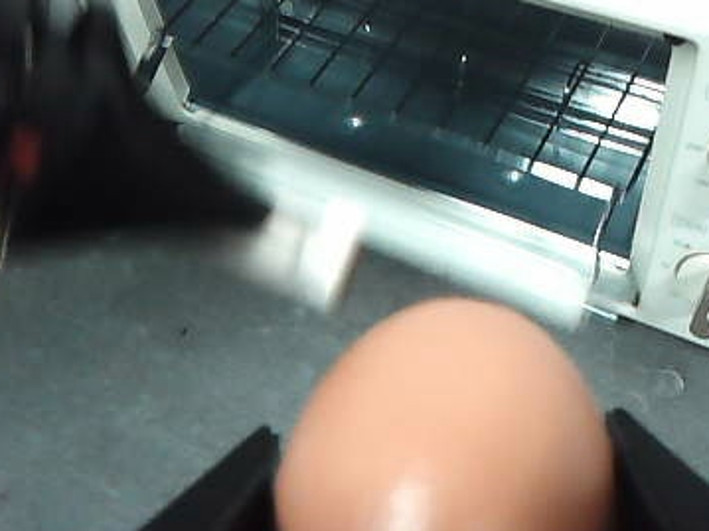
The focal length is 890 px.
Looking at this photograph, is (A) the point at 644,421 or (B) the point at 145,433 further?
(B) the point at 145,433

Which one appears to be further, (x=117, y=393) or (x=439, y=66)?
(x=439, y=66)

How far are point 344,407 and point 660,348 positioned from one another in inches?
14.35

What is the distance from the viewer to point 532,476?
93mm

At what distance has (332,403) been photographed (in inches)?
4.05

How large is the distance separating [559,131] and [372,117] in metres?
0.107

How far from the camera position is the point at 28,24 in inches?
11.21

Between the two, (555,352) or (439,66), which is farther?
(439,66)

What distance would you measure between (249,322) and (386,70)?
0.173m

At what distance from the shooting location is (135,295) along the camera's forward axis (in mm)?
487

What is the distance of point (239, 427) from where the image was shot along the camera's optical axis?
1.428 ft

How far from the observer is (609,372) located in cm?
42.7

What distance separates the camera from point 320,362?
45.1 cm

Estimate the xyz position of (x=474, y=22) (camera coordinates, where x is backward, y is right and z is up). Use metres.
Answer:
(-0.532, 0.073, 0.148)

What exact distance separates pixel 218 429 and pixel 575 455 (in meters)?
0.355

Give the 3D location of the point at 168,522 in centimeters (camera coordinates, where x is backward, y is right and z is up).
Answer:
(-9.6, -1.9, -2.6)

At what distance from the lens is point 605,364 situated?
0.430 m

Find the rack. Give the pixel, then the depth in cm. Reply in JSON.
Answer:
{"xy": [421, 81], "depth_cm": 51.8}

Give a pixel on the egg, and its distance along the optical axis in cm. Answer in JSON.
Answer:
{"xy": [441, 504], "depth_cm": 9.1}
